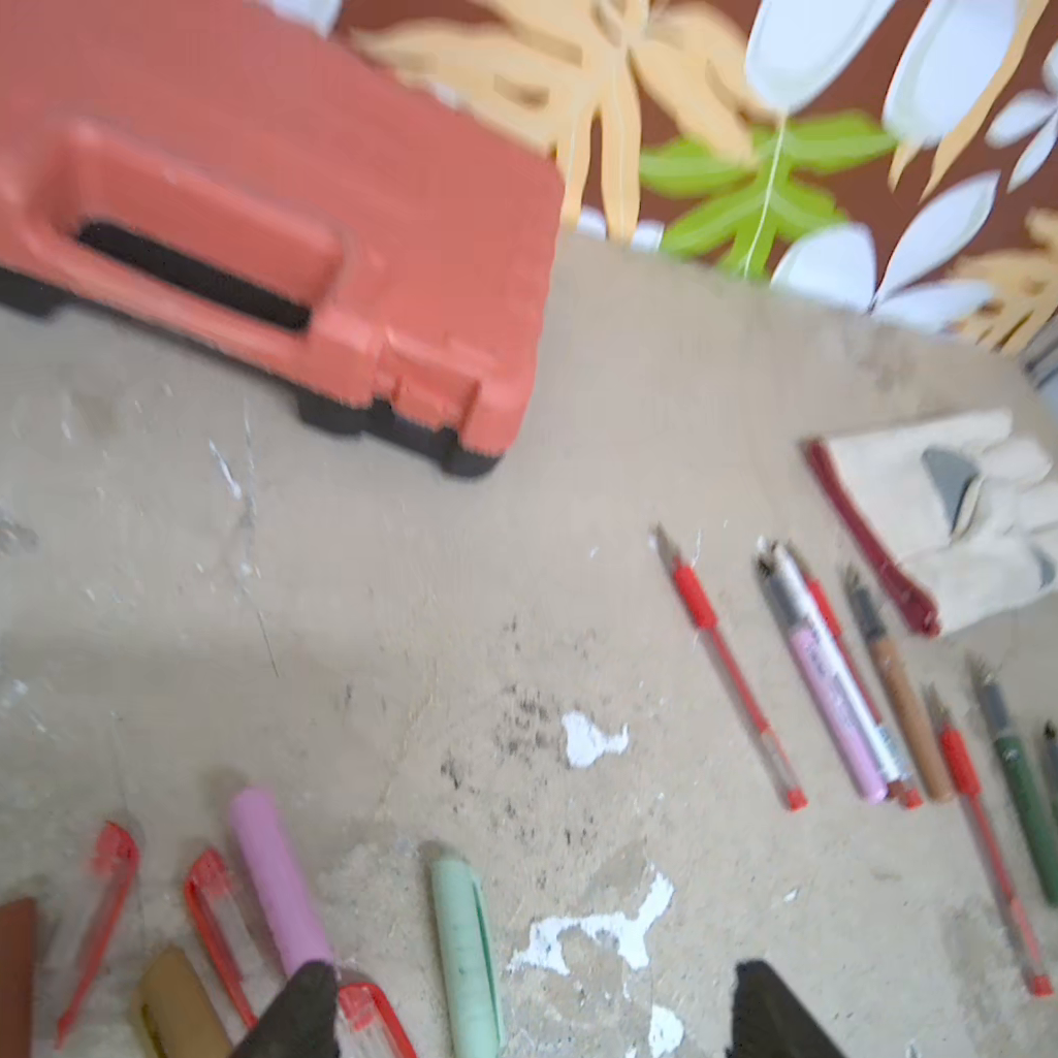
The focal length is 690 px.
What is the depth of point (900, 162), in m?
0.499
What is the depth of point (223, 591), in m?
0.248
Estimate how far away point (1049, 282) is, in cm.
62.4
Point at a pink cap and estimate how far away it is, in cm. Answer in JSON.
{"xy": [254, 810], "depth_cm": 20.4}
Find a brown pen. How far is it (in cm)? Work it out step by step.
Pixel: (907, 707)
Edges: (850, 568), (945, 800)
Size in the image = sqrt((945 - 850)**2 + (800 - 568)**2) = 251 px
Physical size ~ 12.3 cm
Depth = focal length * physical size / size in the image = 690 * 12.3 / 251 = 33.8 cm
